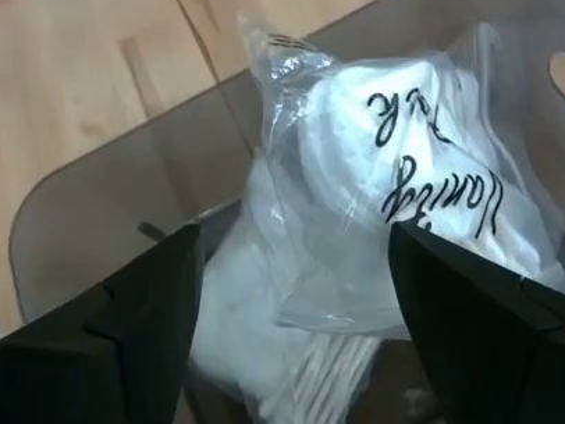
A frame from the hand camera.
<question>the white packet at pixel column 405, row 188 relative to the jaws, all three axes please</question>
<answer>Right by 3.1cm, up by 0.5cm, forward by 2.6cm</answer>
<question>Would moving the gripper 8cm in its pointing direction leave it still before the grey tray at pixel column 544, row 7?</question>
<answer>No</answer>
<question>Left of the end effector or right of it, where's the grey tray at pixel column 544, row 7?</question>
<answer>Right</answer>
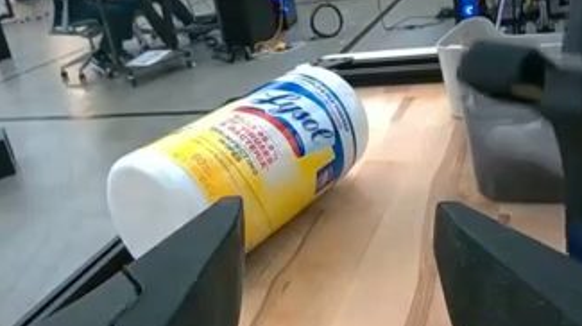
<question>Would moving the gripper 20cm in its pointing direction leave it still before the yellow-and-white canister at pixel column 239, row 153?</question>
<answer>Yes</answer>
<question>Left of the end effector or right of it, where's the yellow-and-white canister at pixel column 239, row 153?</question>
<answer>Left</answer>
